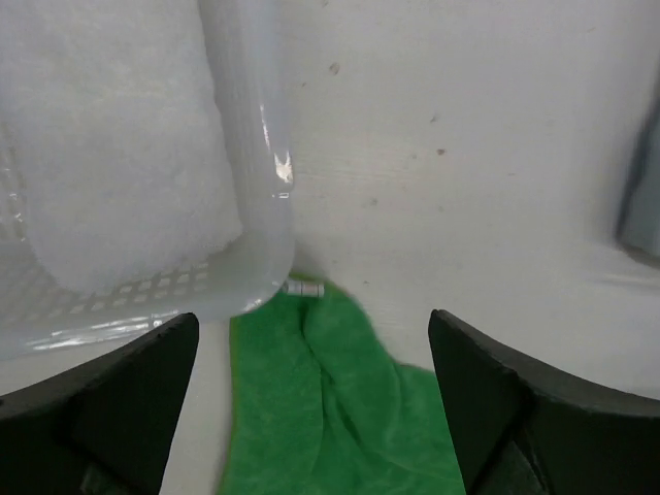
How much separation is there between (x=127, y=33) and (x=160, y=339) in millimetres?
144

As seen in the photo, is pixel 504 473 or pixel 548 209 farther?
pixel 548 209

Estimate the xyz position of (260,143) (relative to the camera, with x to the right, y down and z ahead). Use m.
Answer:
(-0.038, -0.053, 0.200)

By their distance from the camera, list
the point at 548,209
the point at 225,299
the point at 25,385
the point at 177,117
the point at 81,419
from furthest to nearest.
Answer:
the point at 548,209
the point at 25,385
the point at 225,299
the point at 177,117
the point at 81,419

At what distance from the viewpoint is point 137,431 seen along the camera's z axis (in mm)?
98

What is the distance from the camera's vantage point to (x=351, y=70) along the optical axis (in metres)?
0.301

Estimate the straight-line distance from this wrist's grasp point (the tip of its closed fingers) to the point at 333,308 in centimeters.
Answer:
17.2

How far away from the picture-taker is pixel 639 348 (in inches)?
16.52

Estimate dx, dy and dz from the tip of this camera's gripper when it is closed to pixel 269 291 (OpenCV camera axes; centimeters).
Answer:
(-2.7, -0.3, 6.5)

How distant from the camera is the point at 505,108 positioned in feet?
1.099

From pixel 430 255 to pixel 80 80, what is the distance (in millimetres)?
269

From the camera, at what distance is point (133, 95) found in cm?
18.1

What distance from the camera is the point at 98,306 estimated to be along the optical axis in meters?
0.197

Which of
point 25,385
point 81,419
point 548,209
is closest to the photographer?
point 81,419

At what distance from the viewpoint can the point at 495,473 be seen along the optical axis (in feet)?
0.292

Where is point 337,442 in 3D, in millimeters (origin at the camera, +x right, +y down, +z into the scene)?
(1, 169, 353)

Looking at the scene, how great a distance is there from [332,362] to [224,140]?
19.9 centimetres

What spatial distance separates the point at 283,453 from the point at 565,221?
1.075 feet

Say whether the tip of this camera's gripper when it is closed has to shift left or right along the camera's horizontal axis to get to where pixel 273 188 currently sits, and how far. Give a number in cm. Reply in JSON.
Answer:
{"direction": "left", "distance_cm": 2.4}

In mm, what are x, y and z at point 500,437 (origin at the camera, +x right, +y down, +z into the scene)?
(35, 40, 86)

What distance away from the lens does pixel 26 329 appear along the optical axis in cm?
19.5

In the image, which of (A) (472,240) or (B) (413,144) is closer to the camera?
(B) (413,144)

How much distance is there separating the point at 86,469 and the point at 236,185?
157 millimetres

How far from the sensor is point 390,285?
0.341 meters

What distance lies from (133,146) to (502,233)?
0.979 feet

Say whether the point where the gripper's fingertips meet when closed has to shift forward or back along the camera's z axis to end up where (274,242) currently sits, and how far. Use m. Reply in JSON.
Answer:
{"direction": "forward", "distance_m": 0.062}

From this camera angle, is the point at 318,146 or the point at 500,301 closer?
the point at 318,146
